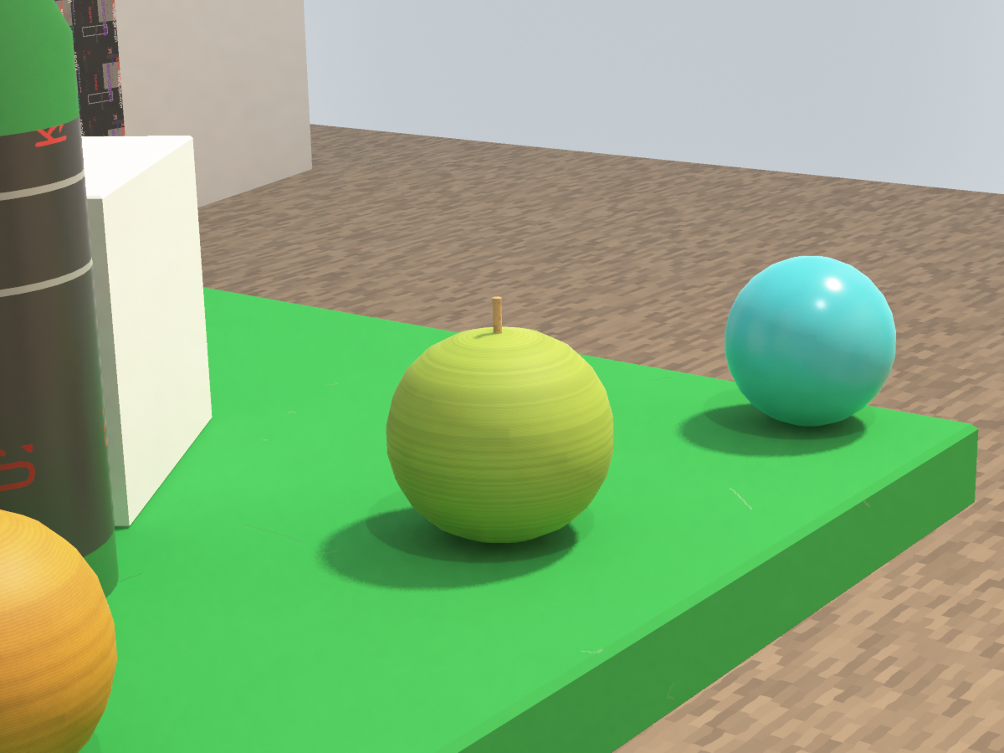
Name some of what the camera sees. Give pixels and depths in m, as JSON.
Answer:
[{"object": "ball", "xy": [810, 340], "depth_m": 0.605}]

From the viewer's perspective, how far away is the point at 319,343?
0.75 meters

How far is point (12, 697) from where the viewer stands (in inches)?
14.69

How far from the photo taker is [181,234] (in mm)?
618

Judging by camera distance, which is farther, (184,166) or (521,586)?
(184,166)

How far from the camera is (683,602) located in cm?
49.7

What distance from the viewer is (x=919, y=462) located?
603mm

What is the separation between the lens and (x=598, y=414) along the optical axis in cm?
52.3

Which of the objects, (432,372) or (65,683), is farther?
(432,372)

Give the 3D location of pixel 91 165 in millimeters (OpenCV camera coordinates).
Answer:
(-125, -65, 579)

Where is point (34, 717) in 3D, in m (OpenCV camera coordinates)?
(-0.093, 0.068, 0.377)

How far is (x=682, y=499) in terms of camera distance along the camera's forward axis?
1.872 ft

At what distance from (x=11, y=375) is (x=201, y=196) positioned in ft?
15.32

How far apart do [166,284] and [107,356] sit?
0.06 meters

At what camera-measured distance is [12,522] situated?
39.5 centimetres

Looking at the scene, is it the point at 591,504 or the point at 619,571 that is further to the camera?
the point at 591,504

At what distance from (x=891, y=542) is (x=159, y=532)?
22.6 cm

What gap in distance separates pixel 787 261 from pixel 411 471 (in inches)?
6.74
